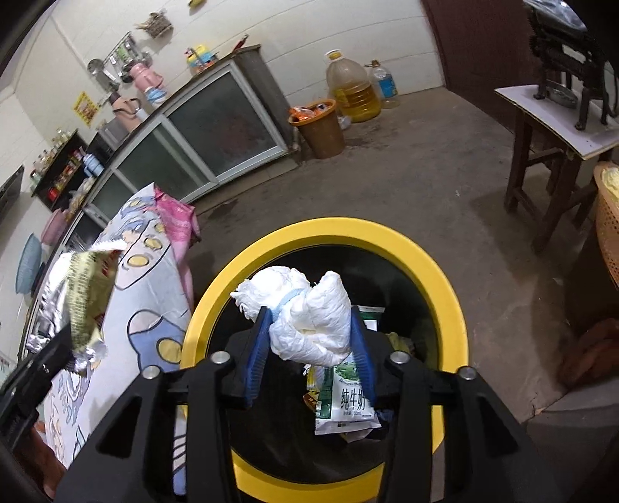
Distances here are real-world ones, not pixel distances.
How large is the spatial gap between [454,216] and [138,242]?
0.93 m

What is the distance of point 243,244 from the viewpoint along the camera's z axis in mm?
1104

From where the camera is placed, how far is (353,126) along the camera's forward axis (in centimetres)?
133.9

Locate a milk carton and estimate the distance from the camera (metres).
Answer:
(344,402), 0.248 metres

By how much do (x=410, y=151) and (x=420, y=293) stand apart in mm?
1047

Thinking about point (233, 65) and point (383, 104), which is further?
point (383, 104)

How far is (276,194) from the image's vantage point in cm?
122.6

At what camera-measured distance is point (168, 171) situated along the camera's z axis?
122.4 cm

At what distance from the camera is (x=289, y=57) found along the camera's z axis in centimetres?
117.9

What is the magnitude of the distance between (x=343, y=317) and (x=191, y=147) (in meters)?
1.36

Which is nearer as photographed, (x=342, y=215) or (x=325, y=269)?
(x=325, y=269)

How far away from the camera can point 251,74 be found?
874 millimetres

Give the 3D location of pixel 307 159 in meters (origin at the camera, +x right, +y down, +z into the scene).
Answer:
(-0.013, -0.538, 1.315)

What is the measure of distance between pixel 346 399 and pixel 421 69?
1913 millimetres

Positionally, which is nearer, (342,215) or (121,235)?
(121,235)

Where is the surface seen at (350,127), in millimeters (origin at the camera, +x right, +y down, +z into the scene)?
(257, -782, 1345)

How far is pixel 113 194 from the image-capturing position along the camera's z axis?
130.9 centimetres

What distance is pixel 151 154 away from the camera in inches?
43.82
